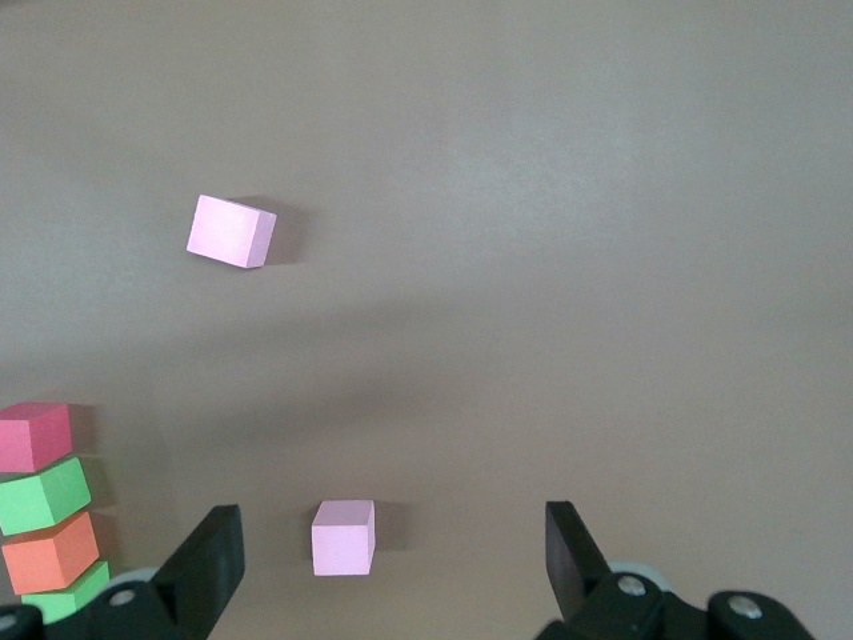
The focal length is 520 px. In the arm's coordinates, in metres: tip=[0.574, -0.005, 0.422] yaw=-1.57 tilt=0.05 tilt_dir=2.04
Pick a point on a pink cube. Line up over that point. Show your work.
Pink cube: pixel (229, 232)
Spot straight below the gripper: (434, 321)
Gap right in the image ~ -0.203 m
Gap up in the image ~ 0.100 m
Image right, in the arm's axes = (cos(yaw), sin(yaw)) = (cos(-1.57), sin(-1.57)) = (0.001, -1.000)
Image up, in the arm's axes = (-sin(yaw), cos(yaw)) = (1.000, 0.001)
Move = gap right * image right + gap up * image up = -0.203 * (0.001, -1.000) + 0.100 * (1.000, 0.001) = (0.100, 0.203) m
New position = tip + move = (0.574, -0.005) + (0.100, 0.203) = (0.674, 0.198) m
Length of the move = sqrt(0.100**2 + 0.203**2) = 0.226 m
Lined up before moving (within 0.02 m)? 0.226 >= 0.02, so no
